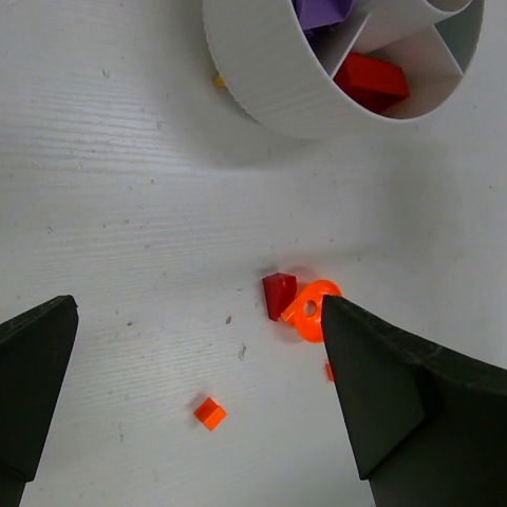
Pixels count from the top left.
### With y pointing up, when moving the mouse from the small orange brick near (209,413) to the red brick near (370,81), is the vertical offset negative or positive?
positive

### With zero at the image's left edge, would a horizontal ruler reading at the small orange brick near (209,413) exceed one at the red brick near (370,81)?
no

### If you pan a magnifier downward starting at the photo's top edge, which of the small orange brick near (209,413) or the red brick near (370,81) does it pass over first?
the red brick

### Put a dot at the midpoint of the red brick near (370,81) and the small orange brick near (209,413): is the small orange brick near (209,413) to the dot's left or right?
left

